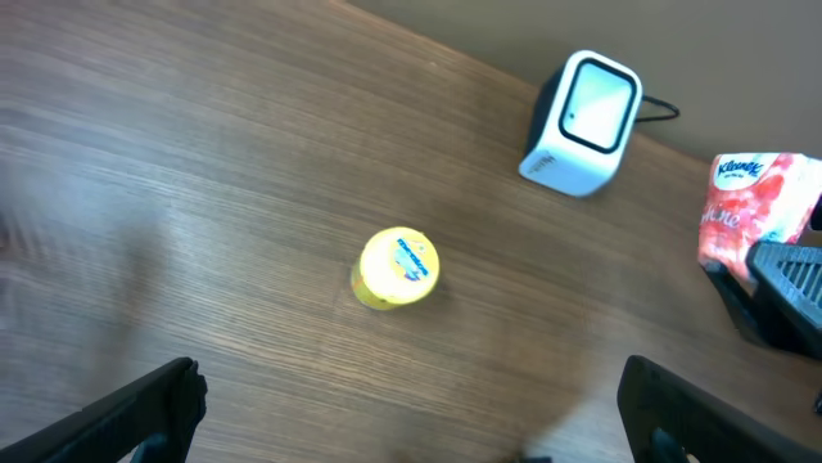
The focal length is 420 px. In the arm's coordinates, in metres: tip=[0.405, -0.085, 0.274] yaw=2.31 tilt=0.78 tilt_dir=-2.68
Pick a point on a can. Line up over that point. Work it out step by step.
Can: at (394, 272)
Spot straight below the gripper: (322, 362)
Gap right in the picture ≈ 0.040 m
Gap up in the picture ≈ 0.063 m
Picture right, in the arm's axes = (cos(yaw), sin(yaw)) = (cos(2.31), sin(2.31)) = (-0.674, 0.739)
Picture up, in the arm's axes = (-sin(yaw), cos(yaw)) = (-0.739, -0.674)
Move = gap right · picture right + gap up · picture up = 0.040 · (-0.674, 0.739) + 0.063 · (-0.739, -0.674) = (-0.074, -0.013) m
Goal = tip + move = (0.405, -0.085) + (-0.074, -0.013) = (0.331, -0.098) m
Length of the move = √((-0.074)² + (-0.013)²) = 0.075 m
Lined up to begin with (within 0.02 m)? 0.075 ≥ 0.02, so no
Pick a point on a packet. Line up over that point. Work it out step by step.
Packet: at (766, 184)
Spot straight below the gripper: (322, 362)
Gap right in the picture ≈ 0.224 m
Gap up in the picture ≈ 0.099 m
Picture right, in the arm's axes = (cos(yaw), sin(yaw)) = (cos(2.31), sin(2.31)) = (-0.674, 0.739)
Picture up, in the arm's axes = (-sin(yaw), cos(yaw)) = (-0.739, -0.674)
Move = gap right · picture right + gap up · picture up = 0.224 · (-0.674, 0.739) + 0.099 · (-0.739, -0.674) = (-0.224, 0.099) m
Goal = tip + move = (0.405, -0.085) + (-0.224, 0.099) = (0.181, 0.014) m
Length of the move = √((-0.224)² + 0.099²) = 0.245 m
Lined up to begin with (within 0.02 m)? 0.245 ≥ 0.02, so no
